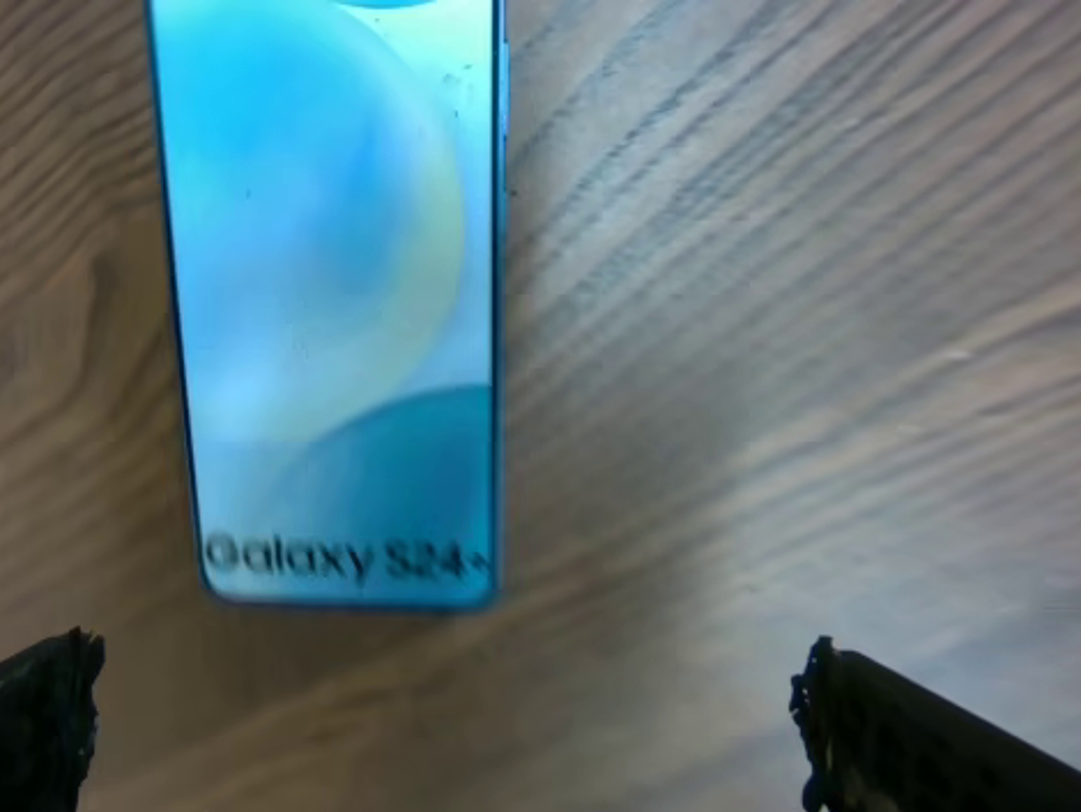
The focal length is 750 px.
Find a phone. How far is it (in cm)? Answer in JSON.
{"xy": [332, 300], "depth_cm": 16.7}
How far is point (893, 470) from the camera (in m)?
0.18
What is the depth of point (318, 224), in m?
0.16
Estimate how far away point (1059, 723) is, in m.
0.19
